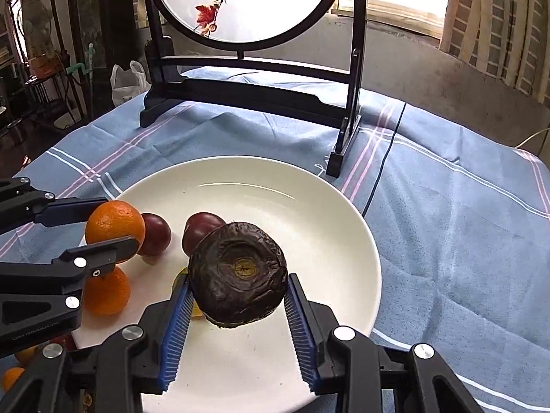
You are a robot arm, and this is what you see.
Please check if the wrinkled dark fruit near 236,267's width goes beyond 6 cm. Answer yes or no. No.
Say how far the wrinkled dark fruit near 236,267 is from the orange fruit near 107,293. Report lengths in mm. 128 mm.
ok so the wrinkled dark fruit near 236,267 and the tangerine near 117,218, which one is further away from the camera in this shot The tangerine.
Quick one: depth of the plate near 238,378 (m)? 0.162 m.
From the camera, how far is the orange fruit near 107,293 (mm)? 183 mm.
